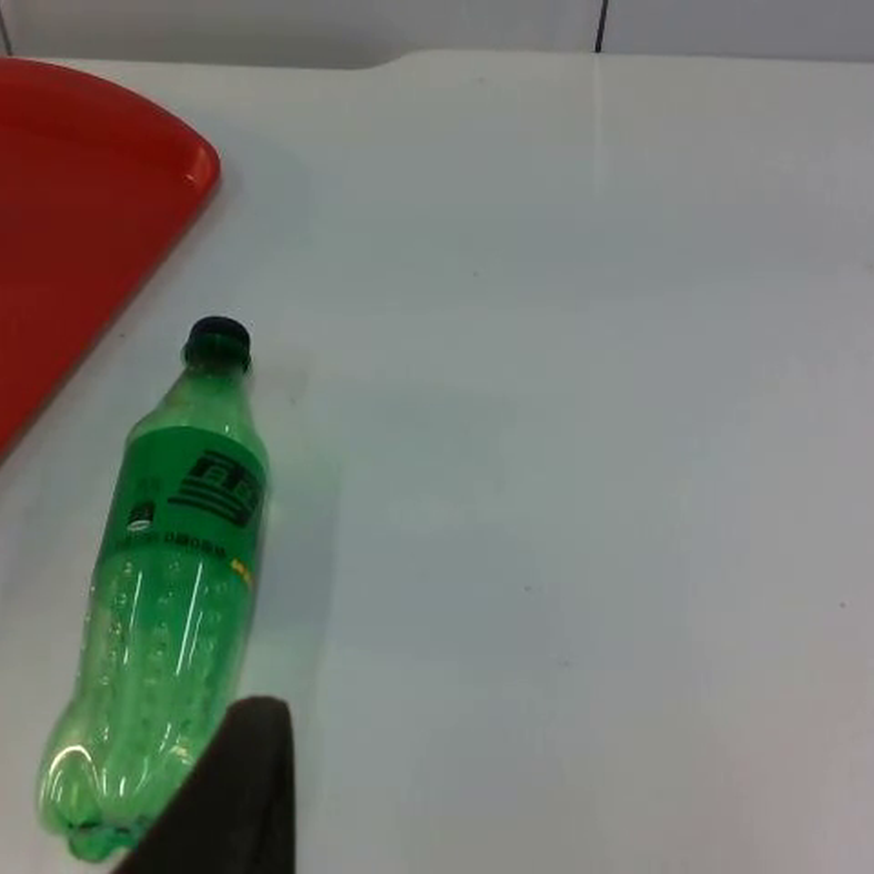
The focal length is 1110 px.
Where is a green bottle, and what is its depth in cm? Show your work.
Location: (170, 609)
Edge pixels: (94, 572), (250, 614)
Apparent span = sqrt((250 - 94)^2 + (614 - 572)^2) = 162 px
Actual span: about 6.0 cm
Distance from the camera = focal length * actual span / apparent span = 1110 * 6.0 / 162 = 41.1 cm
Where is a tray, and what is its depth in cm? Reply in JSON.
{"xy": [28, 186], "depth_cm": 64.0}
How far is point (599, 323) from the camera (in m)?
0.56
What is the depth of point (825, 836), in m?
0.39
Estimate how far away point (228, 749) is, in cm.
10.1
